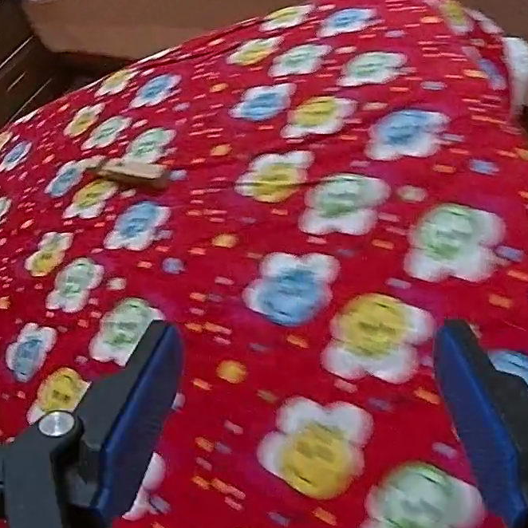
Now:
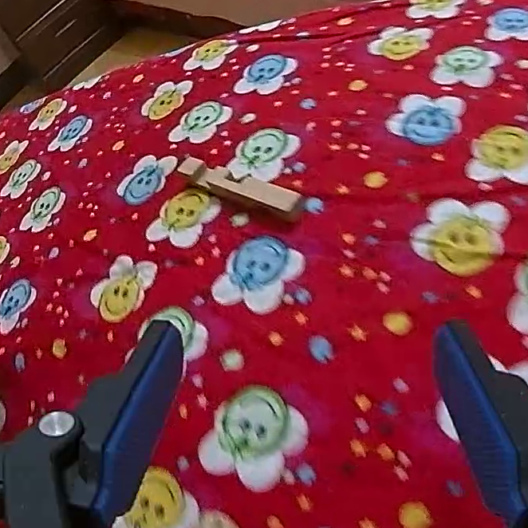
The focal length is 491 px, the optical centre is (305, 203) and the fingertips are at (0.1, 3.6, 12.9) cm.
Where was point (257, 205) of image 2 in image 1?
[140, 180]
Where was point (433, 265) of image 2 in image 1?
[252, 200]
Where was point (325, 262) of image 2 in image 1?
[181, 210]
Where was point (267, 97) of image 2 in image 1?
[155, 107]
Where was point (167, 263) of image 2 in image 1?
[78, 230]
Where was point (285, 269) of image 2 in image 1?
[155, 219]
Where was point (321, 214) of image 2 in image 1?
[182, 179]
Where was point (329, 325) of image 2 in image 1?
[178, 250]
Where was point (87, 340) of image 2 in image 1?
[23, 292]
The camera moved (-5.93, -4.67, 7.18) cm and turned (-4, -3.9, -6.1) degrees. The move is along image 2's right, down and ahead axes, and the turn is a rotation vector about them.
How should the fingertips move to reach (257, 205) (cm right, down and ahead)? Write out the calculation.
In image 1: (140, 180)
Lens distortion: too large to triangulate
Depth ≈ 23.3 cm
Right of the camera = (x - centre x) · depth / focal length = (257 - 305) · 23.3 / 491 = -2.3 cm
Down from the camera = (y - centre y) · depth / focal length = (205 - 203) · 23.3 / 491 = 0.1 cm
From the fingertips = (right, down, depth) - fingertips = (-2.3, 0.1, 23.3) - (0.1, 3.6, 12.9) = (-2.4, -3.5, 10.4) cm
Between the fingers? no
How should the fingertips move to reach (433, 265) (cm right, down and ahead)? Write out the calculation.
In image 1: (252, 200)
Lens distortion: small
Without the rotation = (252, 200) rotated by (4, 3.9, 6.1) degrees = (288, 162)
Parallax in x = 288 - 433 = -145 px
Pixels from centre = 288 - 305 = -17 px
Depth = (focal length · move right - pixels from centre · move ahead) / parallax = (491 · (-5.93) - (-17) · 7.18) / (-145) = (-2911.63 - (-122.06)) / (-145) = -2789.57 / (-145) = 19.2 cm
Right of the camera = (x - centre x) · depth / focal length = (433 - 305) · 19.2 / 491 = 5.0 cm
Down from the camera = (y - centre y) · depth / focal length = (265 - 203) · 19.2 / 491 = 2.4 cm
From the fingertips = (right, down, depth) - fingertips = (5.0, 2.4, 19.2) - (0.1, 3.6, 12.9) = (4.9, -1.2, 6.3) cm
Between the fingers? no
